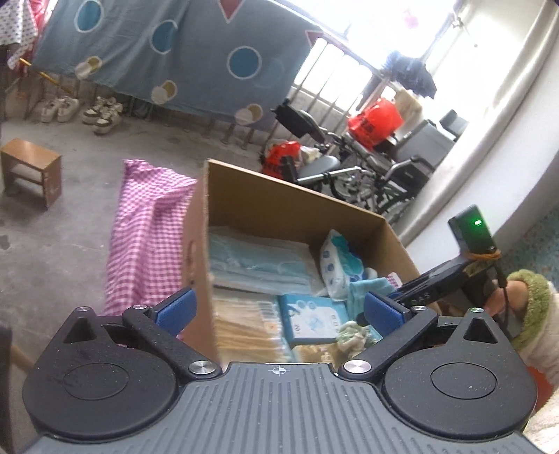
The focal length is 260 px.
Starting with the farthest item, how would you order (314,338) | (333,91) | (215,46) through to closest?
(333,91)
(215,46)
(314,338)

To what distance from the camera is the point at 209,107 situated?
1.447 meters

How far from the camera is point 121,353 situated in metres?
0.057

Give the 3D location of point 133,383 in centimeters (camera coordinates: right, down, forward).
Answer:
(-3.3, 3.5, 4.6)

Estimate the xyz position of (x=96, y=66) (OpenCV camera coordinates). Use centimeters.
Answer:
(-104.9, -94.3, 100.9)

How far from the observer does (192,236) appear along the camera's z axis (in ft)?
0.908

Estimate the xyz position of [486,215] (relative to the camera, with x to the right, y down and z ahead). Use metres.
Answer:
(0.830, -0.061, 0.811)

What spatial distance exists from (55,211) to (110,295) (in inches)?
31.17

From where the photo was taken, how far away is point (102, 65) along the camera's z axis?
1023mm

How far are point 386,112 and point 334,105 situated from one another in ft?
1.757

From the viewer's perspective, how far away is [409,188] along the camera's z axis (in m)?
1.236

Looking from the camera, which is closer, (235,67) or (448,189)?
(448,189)

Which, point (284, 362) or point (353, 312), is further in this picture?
point (353, 312)

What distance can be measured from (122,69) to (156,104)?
0.327m

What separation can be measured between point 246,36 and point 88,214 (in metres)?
1.221

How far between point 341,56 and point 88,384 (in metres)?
1.853

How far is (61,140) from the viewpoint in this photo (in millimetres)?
918

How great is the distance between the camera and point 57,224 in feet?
2.203

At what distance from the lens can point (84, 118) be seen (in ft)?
3.509

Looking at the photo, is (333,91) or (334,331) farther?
(333,91)

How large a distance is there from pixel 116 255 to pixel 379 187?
1.208 meters

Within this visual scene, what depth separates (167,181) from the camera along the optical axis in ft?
1.318

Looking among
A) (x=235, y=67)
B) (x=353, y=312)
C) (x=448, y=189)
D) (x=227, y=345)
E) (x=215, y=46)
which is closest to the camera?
(x=227, y=345)
